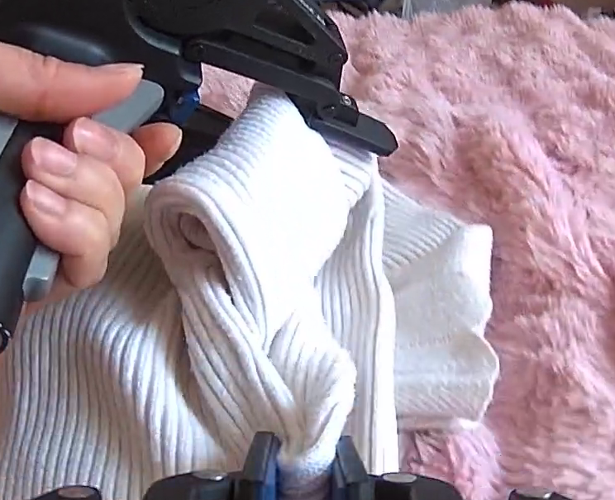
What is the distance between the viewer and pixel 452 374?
229 millimetres

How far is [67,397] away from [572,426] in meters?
0.19

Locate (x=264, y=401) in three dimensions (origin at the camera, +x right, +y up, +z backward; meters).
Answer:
(-0.010, -0.037, -0.148)

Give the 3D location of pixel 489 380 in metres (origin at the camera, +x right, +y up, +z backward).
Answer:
(0.069, -0.049, -0.223)

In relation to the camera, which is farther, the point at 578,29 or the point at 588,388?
the point at 578,29

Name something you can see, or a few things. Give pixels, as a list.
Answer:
- sweater (262, 345)

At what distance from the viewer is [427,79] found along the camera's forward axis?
52.3cm

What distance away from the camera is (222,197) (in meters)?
0.16

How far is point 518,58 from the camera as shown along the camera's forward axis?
606 millimetres

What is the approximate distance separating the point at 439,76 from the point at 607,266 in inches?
12.08

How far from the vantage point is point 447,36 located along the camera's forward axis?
0.71 m

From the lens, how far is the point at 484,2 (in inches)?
57.38

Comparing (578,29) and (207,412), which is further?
(578,29)

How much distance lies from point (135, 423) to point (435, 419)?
0.12m

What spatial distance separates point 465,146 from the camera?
15.23 inches

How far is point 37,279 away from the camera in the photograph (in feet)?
0.47

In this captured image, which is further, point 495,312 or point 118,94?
point 495,312

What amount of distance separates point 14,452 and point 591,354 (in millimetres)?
232
